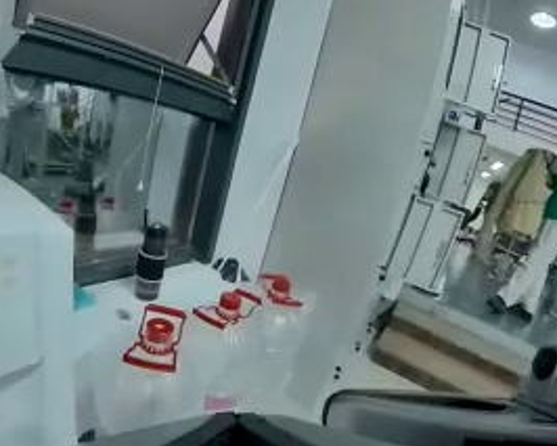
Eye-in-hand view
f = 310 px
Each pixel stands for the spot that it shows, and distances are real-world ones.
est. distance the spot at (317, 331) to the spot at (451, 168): 119.5 centimetres.
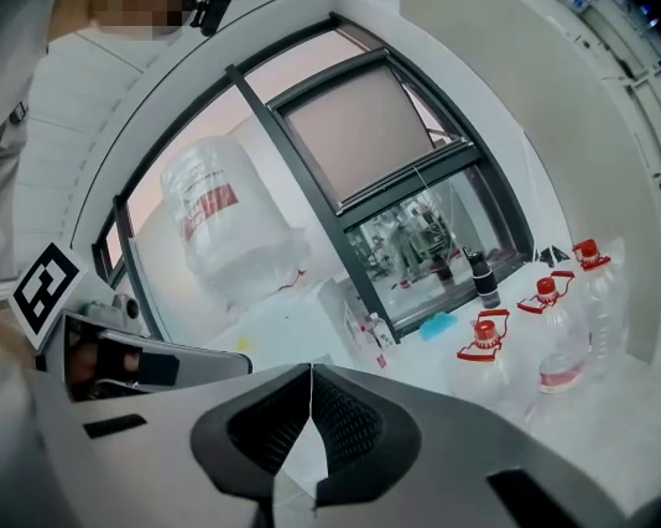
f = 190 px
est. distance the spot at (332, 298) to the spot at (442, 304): 77.3 centimetres.
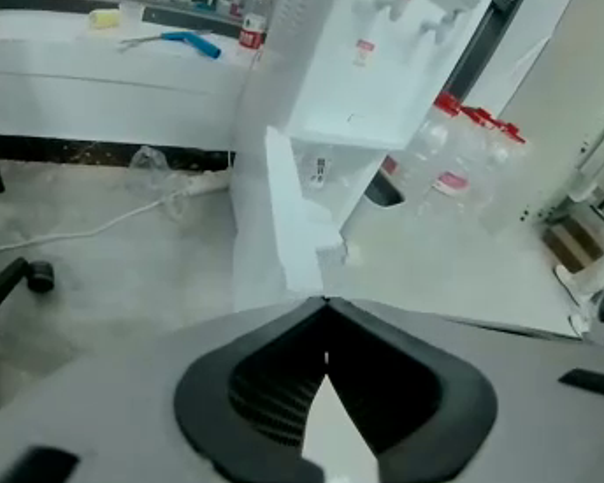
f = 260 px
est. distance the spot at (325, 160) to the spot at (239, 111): 28.7 centimetres.
